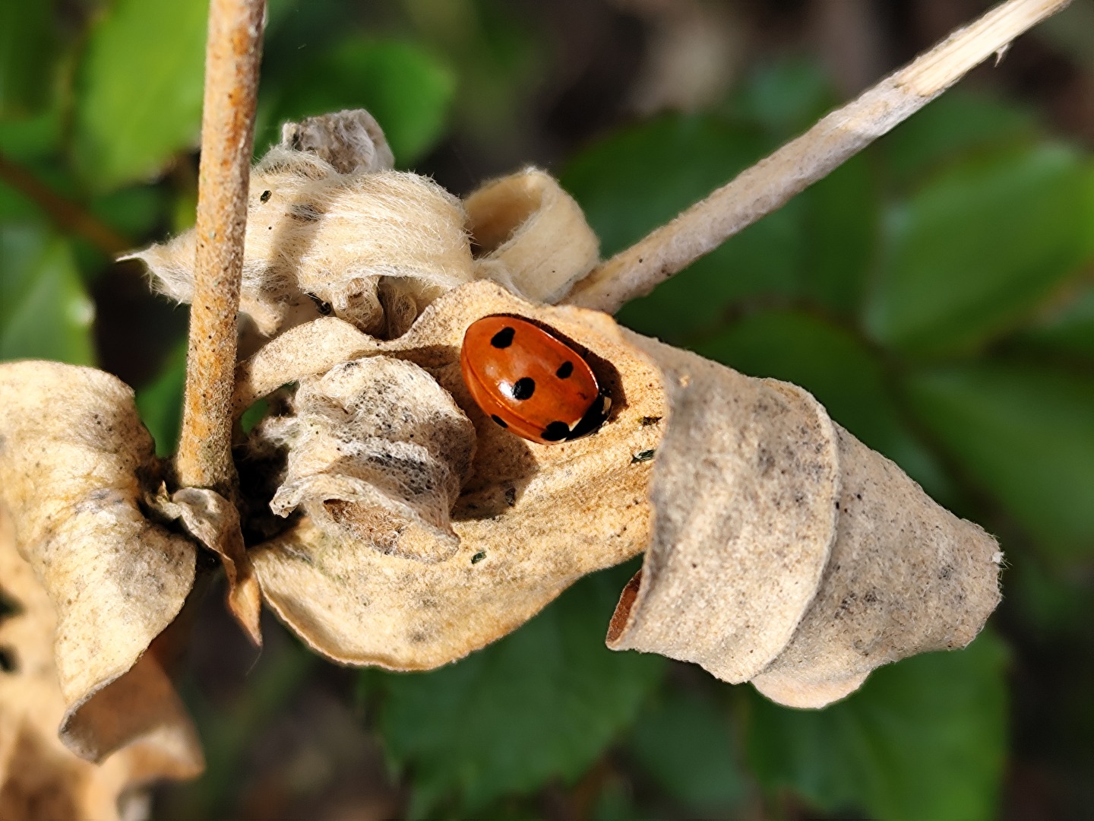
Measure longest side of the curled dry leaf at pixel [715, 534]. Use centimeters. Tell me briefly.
I'd put the curled dry leaf at pixel [715, 534] at 3 cm.

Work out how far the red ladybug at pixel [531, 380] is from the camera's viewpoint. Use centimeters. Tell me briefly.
Its depth is about 7 cm.

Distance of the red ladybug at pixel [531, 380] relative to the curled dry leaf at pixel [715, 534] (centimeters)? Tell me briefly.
roughly 1 cm

